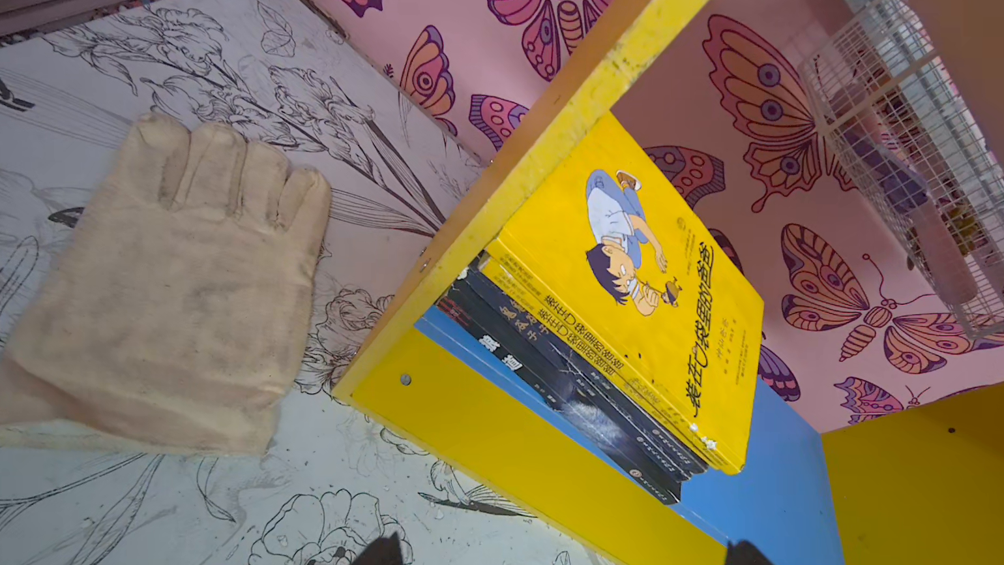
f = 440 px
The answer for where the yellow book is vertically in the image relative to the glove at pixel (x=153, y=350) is up.
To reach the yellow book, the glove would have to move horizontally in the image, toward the right.
